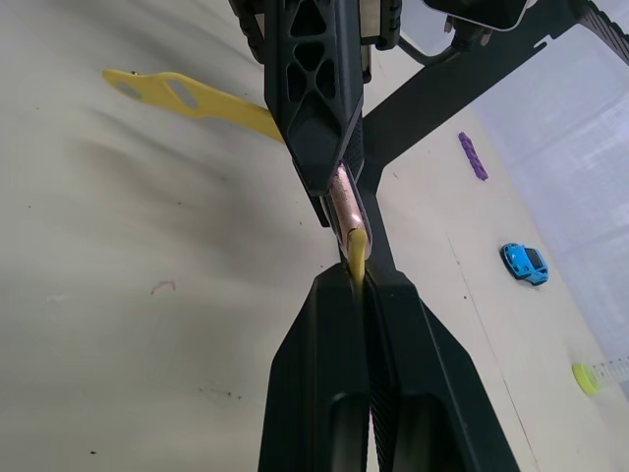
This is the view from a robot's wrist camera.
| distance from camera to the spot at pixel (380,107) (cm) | 26.8 |
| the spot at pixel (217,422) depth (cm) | 13.8 |
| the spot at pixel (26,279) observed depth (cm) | 11.9 |
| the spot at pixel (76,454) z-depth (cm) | 10.7 |
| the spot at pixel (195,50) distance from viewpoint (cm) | 24.2 |
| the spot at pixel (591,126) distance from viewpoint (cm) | 84.9 |
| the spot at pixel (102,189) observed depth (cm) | 15.2 |
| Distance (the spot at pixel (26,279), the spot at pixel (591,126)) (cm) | 104.4 |
